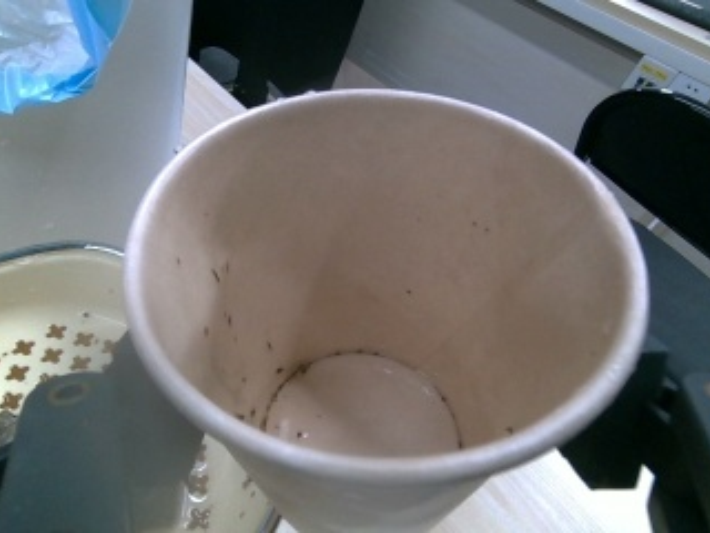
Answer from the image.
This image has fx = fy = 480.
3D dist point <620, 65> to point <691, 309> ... 0.67 meters
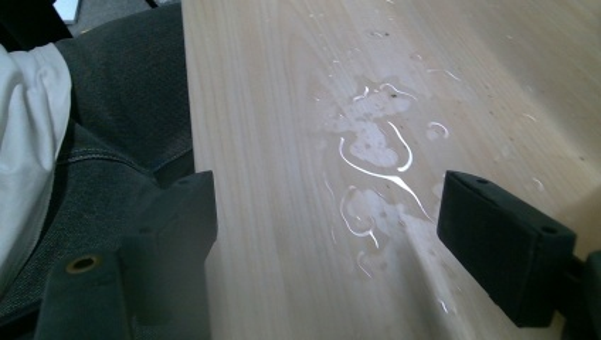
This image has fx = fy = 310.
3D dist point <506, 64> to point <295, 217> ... 0.14 meters
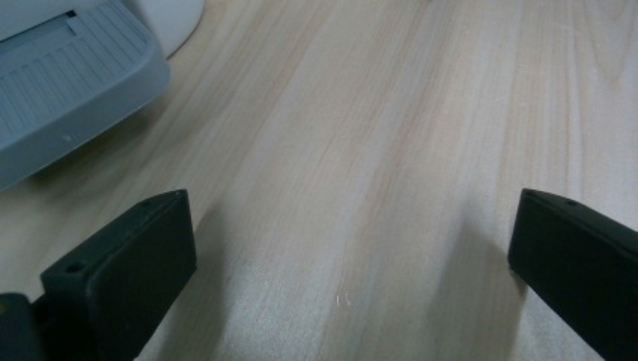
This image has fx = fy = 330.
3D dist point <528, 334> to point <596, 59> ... 0.12 meters
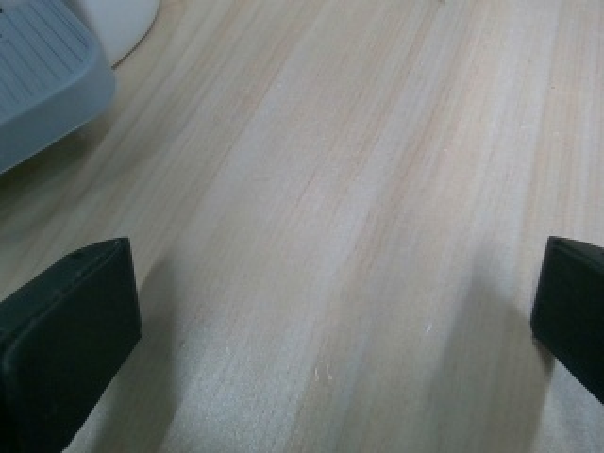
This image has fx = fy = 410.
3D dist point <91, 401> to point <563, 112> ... 0.15 meters
